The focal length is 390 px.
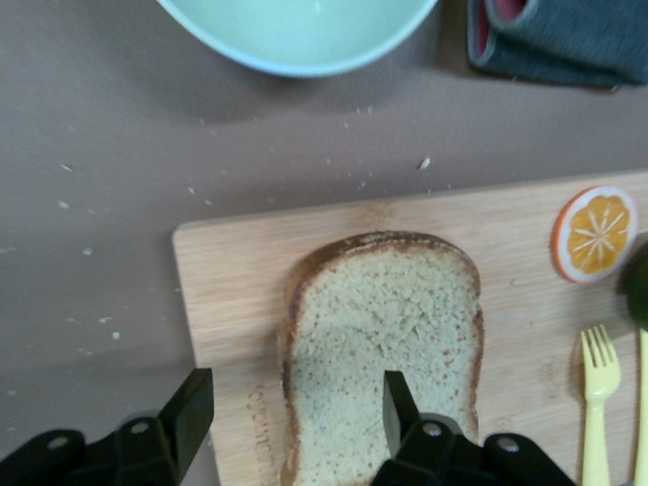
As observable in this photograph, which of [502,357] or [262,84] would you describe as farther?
[502,357]

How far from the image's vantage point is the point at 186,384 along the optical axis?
0.14 metres

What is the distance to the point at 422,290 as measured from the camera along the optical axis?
19.6cm

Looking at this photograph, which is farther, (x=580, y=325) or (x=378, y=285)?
(x=580, y=325)

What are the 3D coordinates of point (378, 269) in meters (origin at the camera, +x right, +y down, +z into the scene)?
(0.025, 0.012, 0.188)

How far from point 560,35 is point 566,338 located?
0.577ft

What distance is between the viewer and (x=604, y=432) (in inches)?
10.88

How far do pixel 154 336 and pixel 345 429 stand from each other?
112 millimetres

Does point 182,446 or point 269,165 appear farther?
point 269,165

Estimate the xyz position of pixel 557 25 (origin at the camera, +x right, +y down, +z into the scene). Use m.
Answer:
(0.102, -0.096, 0.171)

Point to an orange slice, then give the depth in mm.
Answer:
[595,231], 226 mm

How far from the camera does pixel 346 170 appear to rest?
20.5cm

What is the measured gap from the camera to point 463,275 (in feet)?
0.65

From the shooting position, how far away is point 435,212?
207mm

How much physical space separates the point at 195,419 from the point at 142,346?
0.08 m

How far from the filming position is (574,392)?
260 mm

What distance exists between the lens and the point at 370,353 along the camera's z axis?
0.652 feet

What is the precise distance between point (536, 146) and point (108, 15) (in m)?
0.23
